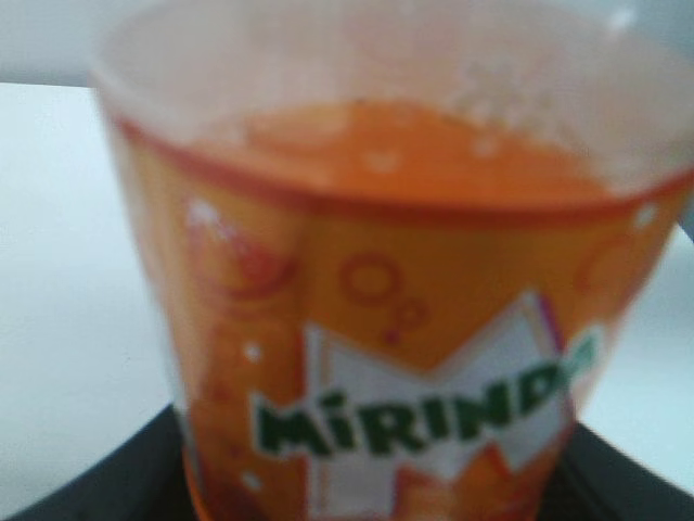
1. How far back from the lens is the spot at pixel <2, 326> (centimetres)?
The depth is 17.3cm.
2. How distant is the spot at pixel <42, 440> from the spot at pixel <125, 353> (centimetres)?
About 3.3cm apart.
3. distance camera the spot at pixel <28, 112>
In centimetres, please.
29.0cm from the camera.
4. Work out how far the spot at pixel <28, 112> is from the spot at pixel <22, 352>. In centimetres, please.
roughly 17.8cm
